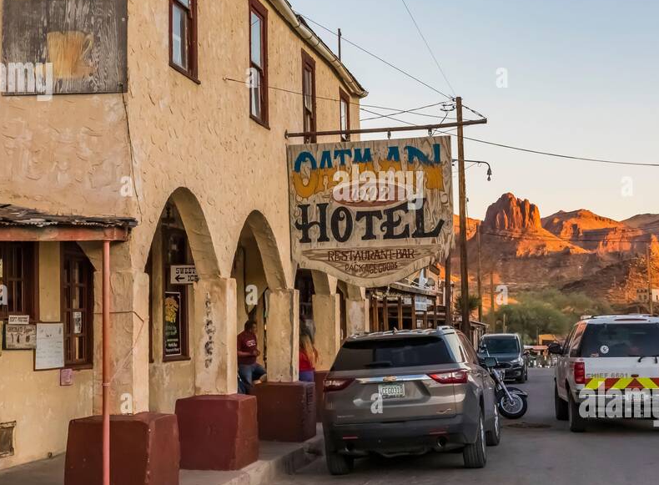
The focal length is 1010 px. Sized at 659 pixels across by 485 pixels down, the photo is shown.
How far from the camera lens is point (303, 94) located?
19.3 metres

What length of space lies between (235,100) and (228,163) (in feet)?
3.47

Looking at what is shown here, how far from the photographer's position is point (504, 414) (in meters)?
19.8

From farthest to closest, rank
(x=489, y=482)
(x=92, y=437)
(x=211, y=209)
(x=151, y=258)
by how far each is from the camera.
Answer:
(x=151, y=258) > (x=211, y=209) > (x=489, y=482) > (x=92, y=437)

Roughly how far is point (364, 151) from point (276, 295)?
2866mm

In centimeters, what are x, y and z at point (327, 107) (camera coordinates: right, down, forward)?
(-4, -288, 2151)

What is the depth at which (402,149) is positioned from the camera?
16.5 m

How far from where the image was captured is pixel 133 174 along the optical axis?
10608 mm

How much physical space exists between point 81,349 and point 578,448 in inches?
280

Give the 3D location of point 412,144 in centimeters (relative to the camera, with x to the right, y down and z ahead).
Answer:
(137, -161, 1657)

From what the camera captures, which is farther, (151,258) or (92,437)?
(151,258)

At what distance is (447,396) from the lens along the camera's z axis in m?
11.9

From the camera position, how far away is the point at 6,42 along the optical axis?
10973 mm

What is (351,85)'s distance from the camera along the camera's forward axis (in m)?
23.9

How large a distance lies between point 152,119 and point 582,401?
28.4ft

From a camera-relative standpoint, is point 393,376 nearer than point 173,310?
Yes

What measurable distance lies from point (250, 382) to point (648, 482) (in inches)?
281

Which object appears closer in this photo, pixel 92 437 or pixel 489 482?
pixel 92 437

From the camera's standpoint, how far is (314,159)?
56.5 ft

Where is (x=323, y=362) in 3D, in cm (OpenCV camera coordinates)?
(-12, 239, 2018)

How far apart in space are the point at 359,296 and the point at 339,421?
1094cm

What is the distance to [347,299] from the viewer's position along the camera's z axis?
2331 cm

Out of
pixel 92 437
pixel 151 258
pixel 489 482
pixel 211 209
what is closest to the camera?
pixel 92 437
